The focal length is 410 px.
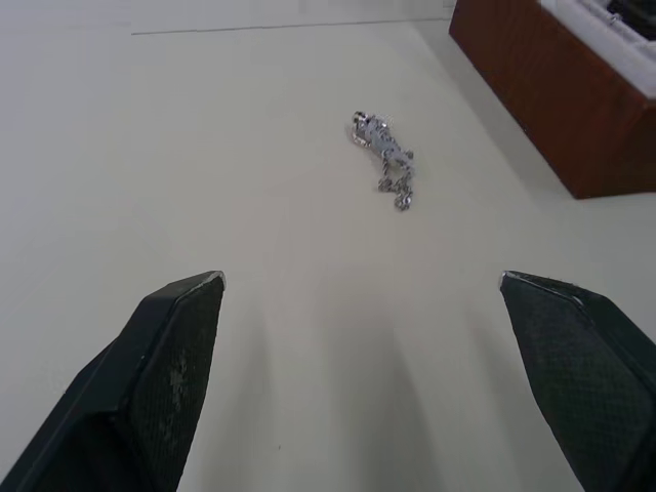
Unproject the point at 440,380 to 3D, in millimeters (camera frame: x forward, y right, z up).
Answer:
(139, 39, -47)

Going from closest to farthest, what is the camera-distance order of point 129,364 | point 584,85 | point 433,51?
point 129,364 < point 584,85 < point 433,51

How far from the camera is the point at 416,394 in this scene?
136 mm

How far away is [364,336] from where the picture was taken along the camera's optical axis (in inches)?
5.84

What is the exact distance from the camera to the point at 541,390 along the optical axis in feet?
0.273

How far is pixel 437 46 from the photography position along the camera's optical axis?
0.941ft

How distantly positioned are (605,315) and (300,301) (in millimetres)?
106

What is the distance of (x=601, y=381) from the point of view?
6.5 cm

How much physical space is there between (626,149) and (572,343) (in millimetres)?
149

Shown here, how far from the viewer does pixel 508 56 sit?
0.755 ft

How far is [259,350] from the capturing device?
5.66 inches

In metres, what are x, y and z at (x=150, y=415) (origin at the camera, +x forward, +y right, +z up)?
(0.060, -0.027, -0.026)

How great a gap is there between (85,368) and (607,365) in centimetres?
8.1

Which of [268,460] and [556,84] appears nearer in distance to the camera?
[268,460]

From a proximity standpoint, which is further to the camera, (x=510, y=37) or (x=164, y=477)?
(x=510, y=37)

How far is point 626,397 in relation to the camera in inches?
2.35

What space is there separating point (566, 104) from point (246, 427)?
0.201 metres
